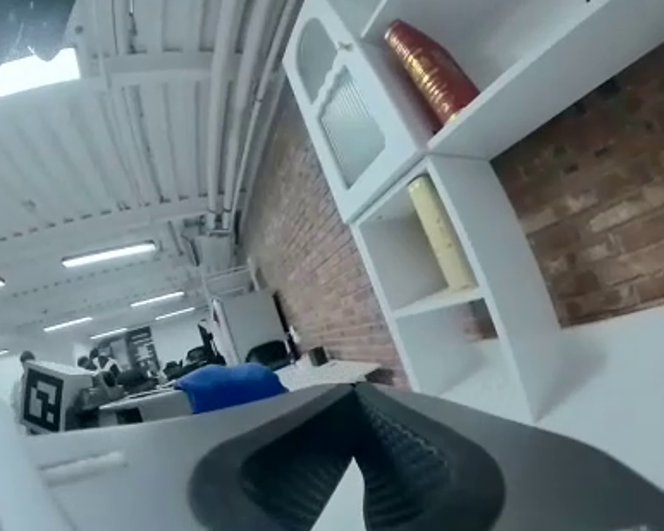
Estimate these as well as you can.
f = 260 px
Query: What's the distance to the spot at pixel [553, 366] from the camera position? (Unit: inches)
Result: about 15.7 inches
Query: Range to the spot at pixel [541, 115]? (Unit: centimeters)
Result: about 36.9 centimeters
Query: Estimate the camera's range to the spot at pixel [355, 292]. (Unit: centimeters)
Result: about 135.5 centimeters
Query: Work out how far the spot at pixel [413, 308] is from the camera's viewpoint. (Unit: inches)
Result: about 21.5 inches
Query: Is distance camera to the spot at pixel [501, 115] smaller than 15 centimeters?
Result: no
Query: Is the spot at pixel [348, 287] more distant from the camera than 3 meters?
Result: no
